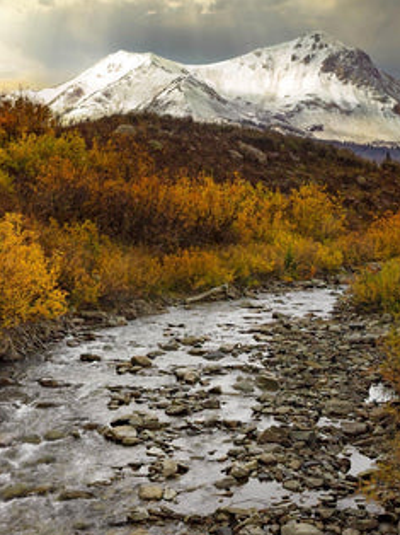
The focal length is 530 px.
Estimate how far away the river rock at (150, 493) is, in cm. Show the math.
Opposite edges: (138, 492), (166, 492)
True size ~ 32.4 cm
Size in pixels = 166 - 138 = 28 px
Depth = focal length * true size / size in pixels = 530 * 32.4 / 28 = 613.3 cm
